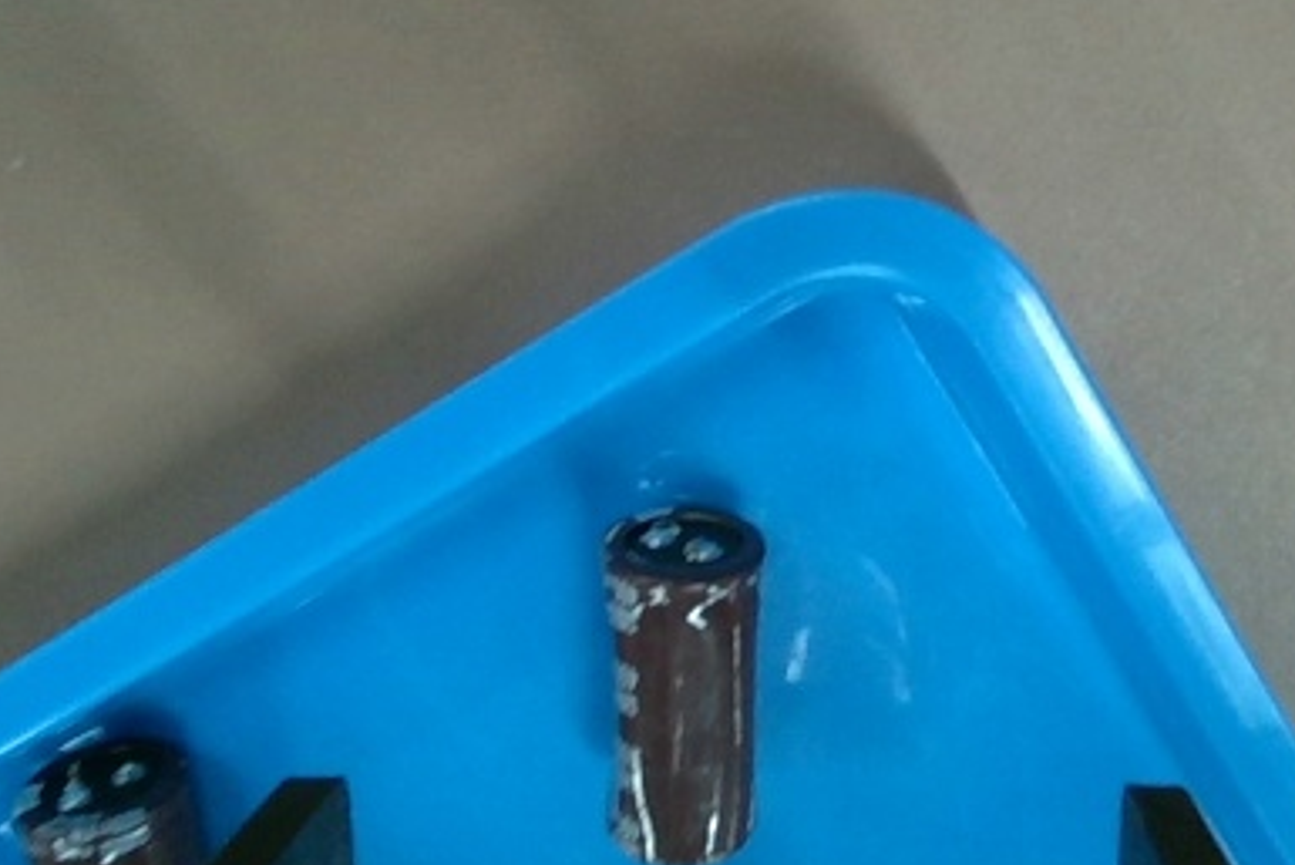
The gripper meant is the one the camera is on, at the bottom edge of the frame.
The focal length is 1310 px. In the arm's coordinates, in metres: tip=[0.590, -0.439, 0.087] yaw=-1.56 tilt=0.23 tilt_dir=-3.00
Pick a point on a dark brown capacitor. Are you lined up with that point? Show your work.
Dark brown capacitor: pixel (684, 567)
Where the gripper would land: (746, 609)
Offset right in the picture ≈ -0.011 m
Offset up in the picture ≈ 0.007 m
Picture right, in the arm's axes = (cos(yaw), sin(yaw)) = (cos(-1.56), sin(-1.56)) = (0.011, -1.000)
Picture up, in the arm's axes = (-sin(yaw), cos(yaw)) = (1.000, 0.011)
Move = offset right × picture right + offset up × picture up = -0.011 × (0.011, -1.000) + 0.007 × (1.000, 0.011) = (0.007, 0.011) m
Goal = tip + move = (0.590, -0.439) + (0.007, 0.011) = (0.597, -0.428) m
Length of the move = √(0.007² + 0.011²) = 0.013 m
Lined up (within 0.02 m)? 0.013 < 0.02, so yes
